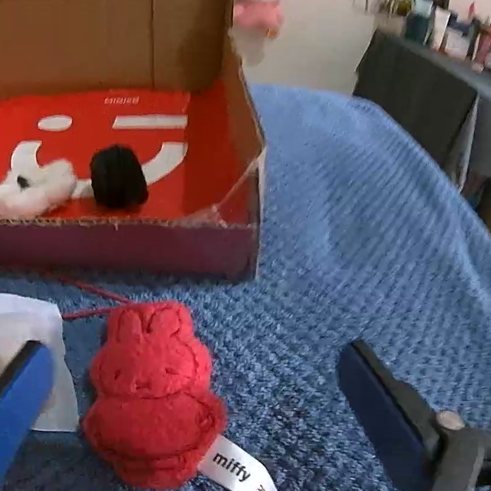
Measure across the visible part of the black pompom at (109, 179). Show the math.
True size ≈ 2.9 cm
Endpoints: (90, 183), (144, 174)
Size in the image = √((144 − 90)² + (183 − 174)²) = 55 px
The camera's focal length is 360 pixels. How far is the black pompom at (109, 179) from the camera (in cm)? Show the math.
Distance from the camera = focal length × true size ÷ size in the image = 360 × 2.9 ÷ 55 = 19.0 cm
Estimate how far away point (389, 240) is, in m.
0.194
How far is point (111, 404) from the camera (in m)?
0.100
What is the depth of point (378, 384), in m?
0.079
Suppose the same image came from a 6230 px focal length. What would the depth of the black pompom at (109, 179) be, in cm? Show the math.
Distance from the camera = focal length × true size ÷ size in the image = 6230 × 2.9 ÷ 55 = 328.5 cm
